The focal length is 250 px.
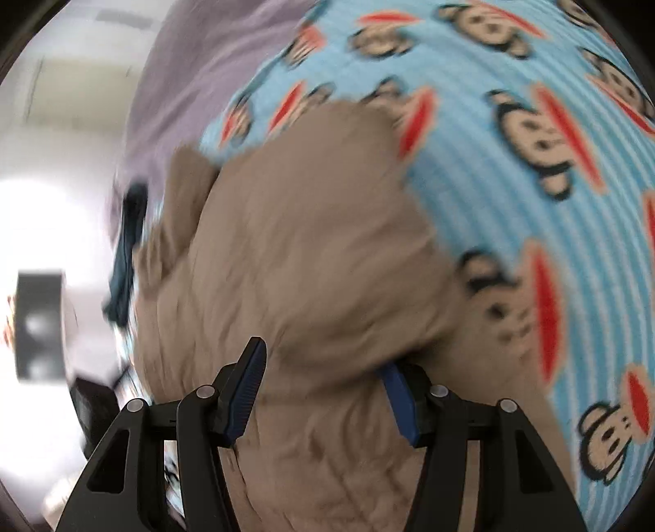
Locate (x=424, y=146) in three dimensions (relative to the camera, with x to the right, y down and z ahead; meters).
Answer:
(0.066, -0.084, 0.133)

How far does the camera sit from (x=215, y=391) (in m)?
0.073

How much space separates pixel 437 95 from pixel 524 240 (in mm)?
111

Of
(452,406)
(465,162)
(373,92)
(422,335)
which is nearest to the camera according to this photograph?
(452,406)

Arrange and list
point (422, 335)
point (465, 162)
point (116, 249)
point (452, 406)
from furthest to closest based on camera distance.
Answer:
point (116, 249) → point (465, 162) → point (422, 335) → point (452, 406)

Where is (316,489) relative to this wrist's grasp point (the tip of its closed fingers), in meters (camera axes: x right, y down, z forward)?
(-0.004, 0.114, 0.004)

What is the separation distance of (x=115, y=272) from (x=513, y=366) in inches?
35.14

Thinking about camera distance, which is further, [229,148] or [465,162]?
[229,148]

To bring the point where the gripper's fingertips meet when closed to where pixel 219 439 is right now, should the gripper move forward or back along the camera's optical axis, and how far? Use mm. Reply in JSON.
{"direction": "back", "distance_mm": 70}

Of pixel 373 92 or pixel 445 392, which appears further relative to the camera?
pixel 373 92

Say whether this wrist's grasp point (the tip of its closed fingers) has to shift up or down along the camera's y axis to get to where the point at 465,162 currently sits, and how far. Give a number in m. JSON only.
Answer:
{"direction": "up", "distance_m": 0.104}

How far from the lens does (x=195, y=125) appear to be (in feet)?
1.169

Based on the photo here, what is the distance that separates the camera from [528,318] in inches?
3.74

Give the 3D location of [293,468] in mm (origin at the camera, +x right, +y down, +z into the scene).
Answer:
(-20, 141, 148)

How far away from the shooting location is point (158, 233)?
0.833 feet

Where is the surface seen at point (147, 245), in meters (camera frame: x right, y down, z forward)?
(-0.237, -0.046, 0.282)

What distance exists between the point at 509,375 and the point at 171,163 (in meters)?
0.343

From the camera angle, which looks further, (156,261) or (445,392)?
(156,261)

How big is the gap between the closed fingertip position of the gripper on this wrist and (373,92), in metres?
0.194

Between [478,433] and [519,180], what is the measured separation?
0.406 feet

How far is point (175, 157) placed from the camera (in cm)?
22.3

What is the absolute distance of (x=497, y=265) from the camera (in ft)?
0.354

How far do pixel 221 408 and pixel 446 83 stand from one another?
21.7 cm

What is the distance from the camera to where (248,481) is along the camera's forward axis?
0.180 metres

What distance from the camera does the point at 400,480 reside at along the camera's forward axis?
0.101 meters

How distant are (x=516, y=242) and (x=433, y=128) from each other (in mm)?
87

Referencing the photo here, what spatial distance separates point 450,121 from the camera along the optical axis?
4.74 inches
